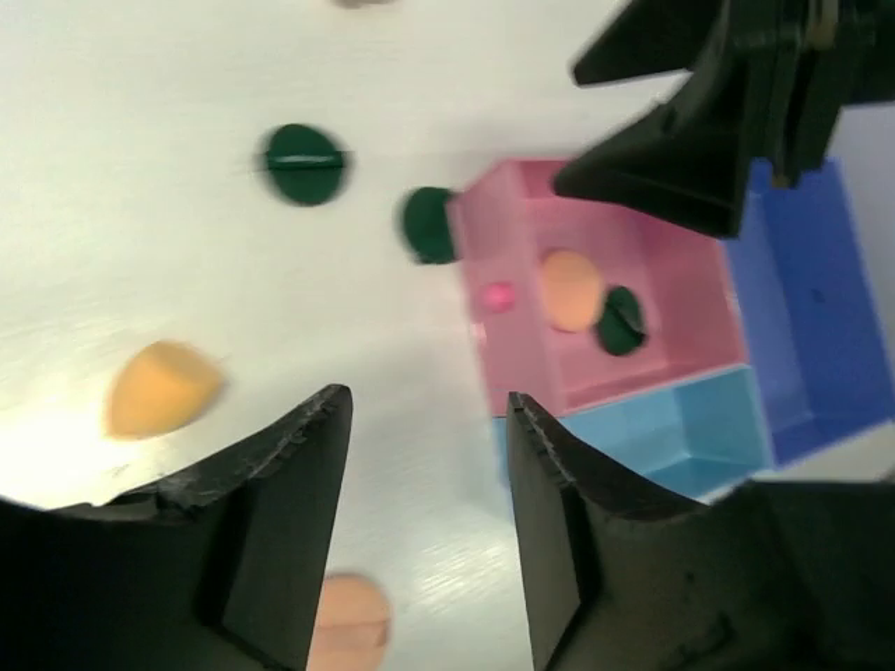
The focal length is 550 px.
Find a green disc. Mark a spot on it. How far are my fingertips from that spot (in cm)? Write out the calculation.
Where the fingertips would meet: at (424, 402), depth ≈ 14.9 cm
Green disc: at (305, 164), depth ≈ 32.8 cm
Forward = object depth - fingertip depth = 32.8 - 14.9 = 17.9 cm
Right of the fingertips ≈ -7.9 cm
Down from the fingertips ≈ -12.3 cm
Total distance = √(forward² + right² + down²) = √(17.9² + (-7.9)² + (-12.3)²) = 23.1 cm
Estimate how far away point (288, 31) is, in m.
0.347
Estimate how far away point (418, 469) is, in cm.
34.2
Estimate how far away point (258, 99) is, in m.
0.332
